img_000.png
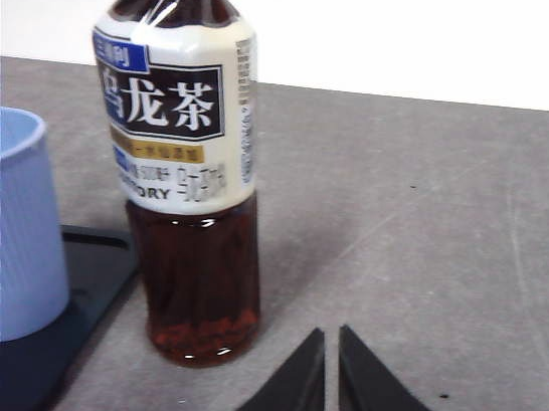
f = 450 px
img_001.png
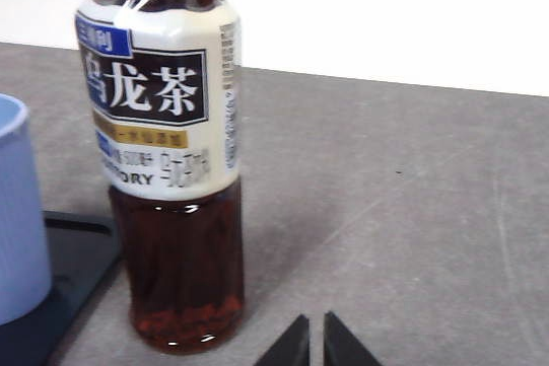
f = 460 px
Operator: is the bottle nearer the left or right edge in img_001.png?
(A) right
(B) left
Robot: B
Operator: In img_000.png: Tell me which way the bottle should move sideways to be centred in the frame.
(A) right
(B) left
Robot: A
